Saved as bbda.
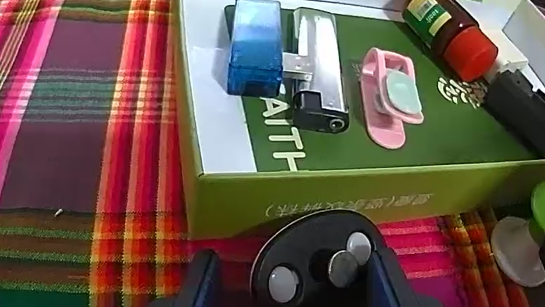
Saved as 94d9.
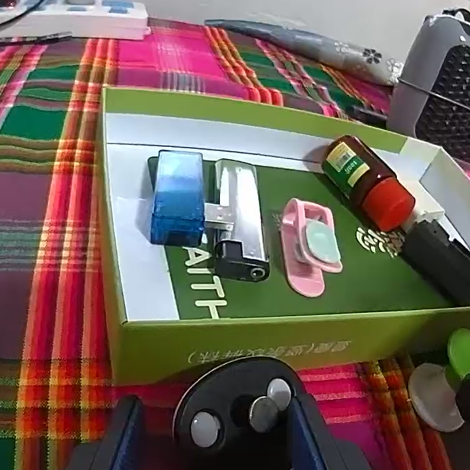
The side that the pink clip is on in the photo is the right.
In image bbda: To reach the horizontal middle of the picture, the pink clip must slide left.
